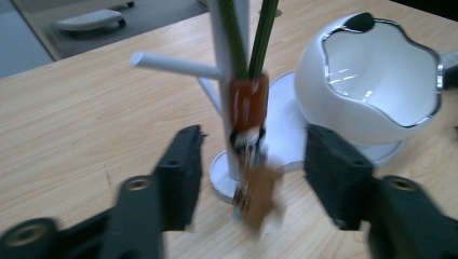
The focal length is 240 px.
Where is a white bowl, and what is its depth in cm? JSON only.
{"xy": [367, 80], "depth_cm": 27.6}
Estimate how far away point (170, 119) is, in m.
0.302
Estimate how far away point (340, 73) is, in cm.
27.4
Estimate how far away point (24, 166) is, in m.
0.262
